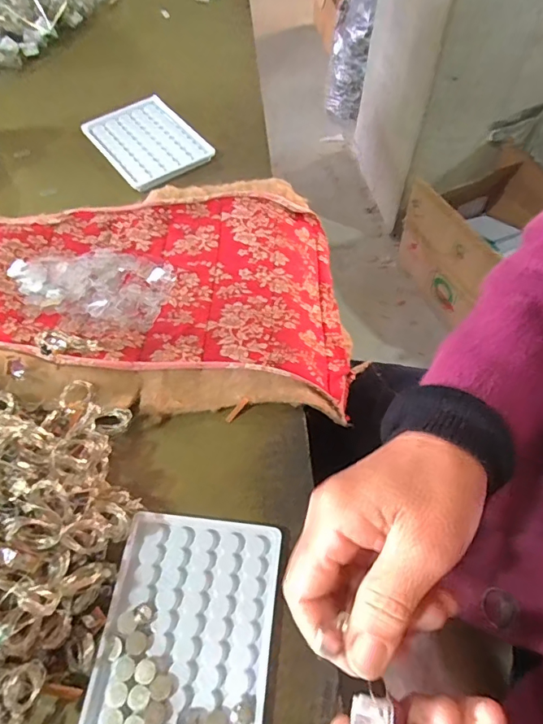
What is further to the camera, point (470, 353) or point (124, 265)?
point (124, 265)

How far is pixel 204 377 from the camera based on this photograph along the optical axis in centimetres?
35.3

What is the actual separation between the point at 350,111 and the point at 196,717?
1806 mm

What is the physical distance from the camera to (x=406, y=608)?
0.686 feet

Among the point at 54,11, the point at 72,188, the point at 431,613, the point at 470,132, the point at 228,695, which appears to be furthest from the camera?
the point at 470,132

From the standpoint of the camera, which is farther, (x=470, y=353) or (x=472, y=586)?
(x=472, y=586)

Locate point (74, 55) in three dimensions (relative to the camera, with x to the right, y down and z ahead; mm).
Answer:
(-260, -403, 627)

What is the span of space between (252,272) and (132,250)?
111 millimetres

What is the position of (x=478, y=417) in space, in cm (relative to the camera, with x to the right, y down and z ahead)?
(10.2, 2.8, 23.5)

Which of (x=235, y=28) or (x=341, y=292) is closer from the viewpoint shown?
(x=235, y=28)

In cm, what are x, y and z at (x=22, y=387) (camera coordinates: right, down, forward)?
(-18.1, 1.9, 34.6)

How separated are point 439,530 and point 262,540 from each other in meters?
0.121

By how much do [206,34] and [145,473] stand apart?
0.609m

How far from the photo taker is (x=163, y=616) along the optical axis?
0.275 m

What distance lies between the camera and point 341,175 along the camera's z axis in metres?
1.538

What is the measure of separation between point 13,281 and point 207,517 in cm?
26.8

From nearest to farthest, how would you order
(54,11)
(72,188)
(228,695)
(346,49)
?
(228,695) < (72,188) < (54,11) < (346,49)

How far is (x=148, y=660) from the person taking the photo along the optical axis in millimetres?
261

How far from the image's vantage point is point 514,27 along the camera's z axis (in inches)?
39.12

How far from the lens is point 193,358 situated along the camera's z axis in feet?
1.183

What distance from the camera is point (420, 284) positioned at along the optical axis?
1.246m

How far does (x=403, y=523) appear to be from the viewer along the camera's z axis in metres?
0.217

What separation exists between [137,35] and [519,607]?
78.0 centimetres
